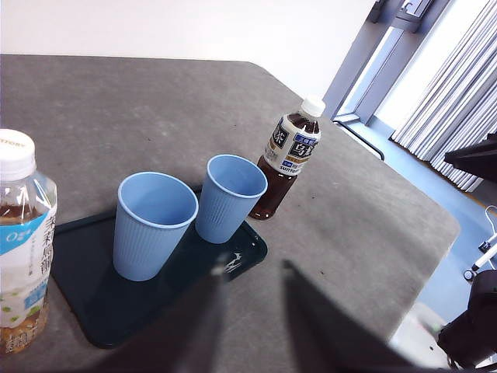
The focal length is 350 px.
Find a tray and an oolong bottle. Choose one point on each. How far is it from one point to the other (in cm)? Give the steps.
Tray: at (86, 311), depth ~ 36.5 cm
Oolong bottle: at (289, 155), depth ~ 50.9 cm
Difference in the image plane ~ 28.3 cm
Depth difference = 50.9 - 36.5 = 14.4 cm
Total distance = sqrt(difference in the image plane**2 + depth difference**2) = sqrt(28.3**2 + 14.4**2) = 31.8 cm
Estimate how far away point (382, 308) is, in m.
0.548
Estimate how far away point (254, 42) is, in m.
1.135
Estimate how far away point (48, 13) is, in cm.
65.9
